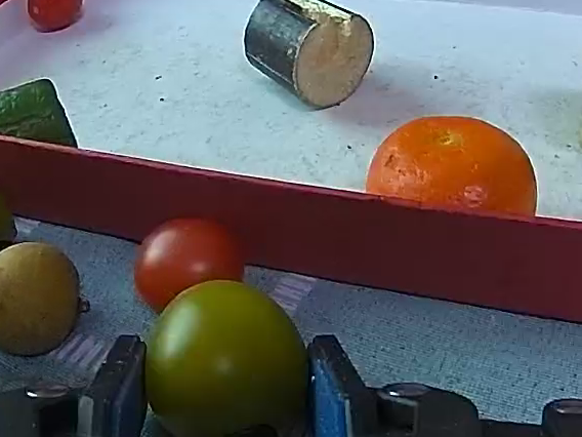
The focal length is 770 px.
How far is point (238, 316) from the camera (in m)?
0.137
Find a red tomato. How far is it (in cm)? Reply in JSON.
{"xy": [184, 254], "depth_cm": 19.0}
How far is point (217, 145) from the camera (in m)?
0.264
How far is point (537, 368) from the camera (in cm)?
17.0
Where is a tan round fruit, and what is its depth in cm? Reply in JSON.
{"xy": [26, 295], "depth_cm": 18.4}
